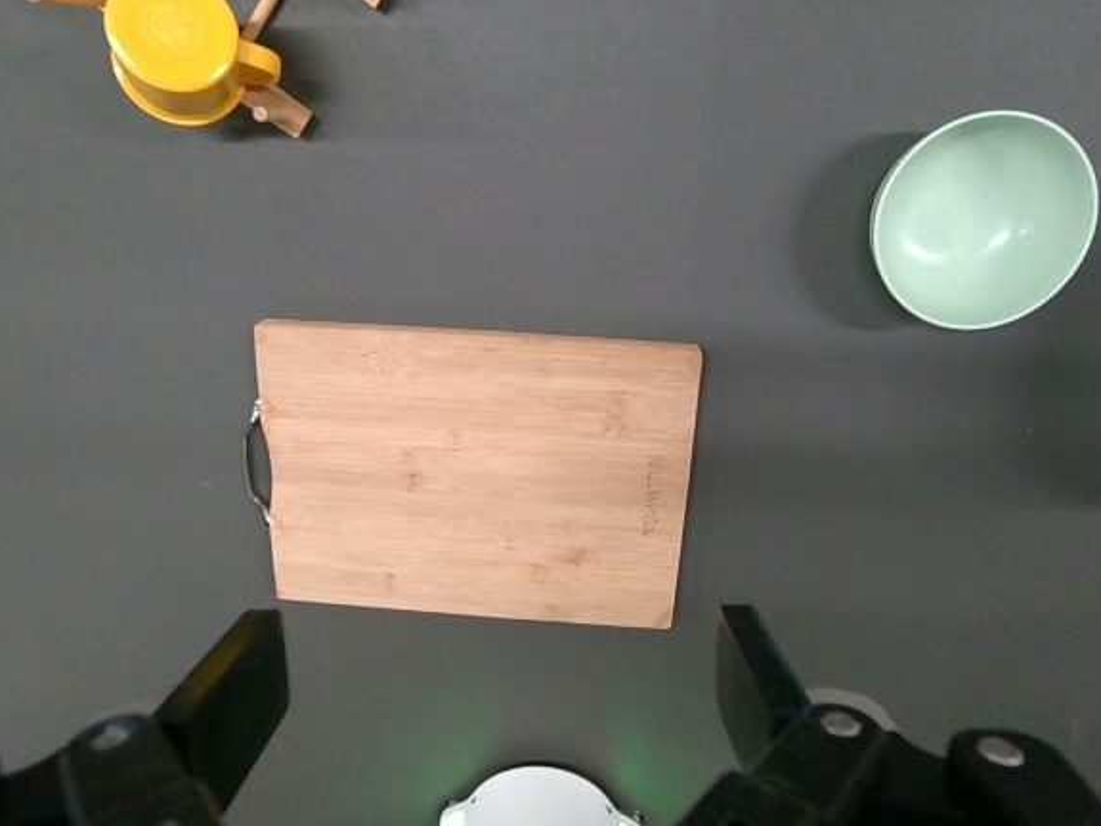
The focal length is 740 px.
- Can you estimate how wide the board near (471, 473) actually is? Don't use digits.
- thirty-three centimetres
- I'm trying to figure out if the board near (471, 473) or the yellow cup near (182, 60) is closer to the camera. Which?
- the yellow cup
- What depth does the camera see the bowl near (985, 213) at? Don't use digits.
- fifty centimetres
